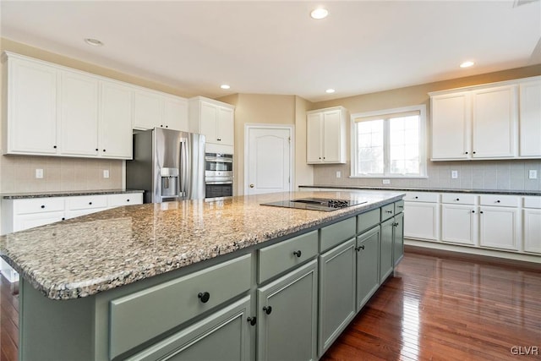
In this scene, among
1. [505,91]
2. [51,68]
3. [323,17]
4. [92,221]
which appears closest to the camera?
[92,221]

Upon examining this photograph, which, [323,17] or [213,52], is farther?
[213,52]

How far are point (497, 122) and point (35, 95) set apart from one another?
573 centimetres

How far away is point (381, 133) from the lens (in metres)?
4.93

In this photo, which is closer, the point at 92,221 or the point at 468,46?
the point at 92,221

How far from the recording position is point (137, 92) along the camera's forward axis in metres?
3.83

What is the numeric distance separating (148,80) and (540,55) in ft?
17.8

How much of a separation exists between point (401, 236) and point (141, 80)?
4297 millimetres

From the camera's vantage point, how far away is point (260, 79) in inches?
167

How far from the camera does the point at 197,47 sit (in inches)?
127

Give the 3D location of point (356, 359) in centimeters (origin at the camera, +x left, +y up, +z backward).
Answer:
(-53, -110, -166)

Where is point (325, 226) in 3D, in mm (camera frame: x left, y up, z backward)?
(-312, -258, -1518)

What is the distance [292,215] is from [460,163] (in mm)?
3894

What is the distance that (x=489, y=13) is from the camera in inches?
98.3

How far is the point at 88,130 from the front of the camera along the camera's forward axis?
3.37m

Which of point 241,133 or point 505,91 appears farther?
point 241,133

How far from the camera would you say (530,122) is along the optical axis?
3492 mm

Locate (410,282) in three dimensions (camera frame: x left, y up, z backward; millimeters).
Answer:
(-1466, -1072, -2818)

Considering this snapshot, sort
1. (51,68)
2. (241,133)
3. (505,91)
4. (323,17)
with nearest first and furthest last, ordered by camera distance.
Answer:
(323,17), (51,68), (505,91), (241,133)

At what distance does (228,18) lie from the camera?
262 centimetres

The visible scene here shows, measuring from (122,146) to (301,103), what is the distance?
323 centimetres

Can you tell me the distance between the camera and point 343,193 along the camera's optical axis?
10.5 feet

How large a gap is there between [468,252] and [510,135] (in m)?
1.68
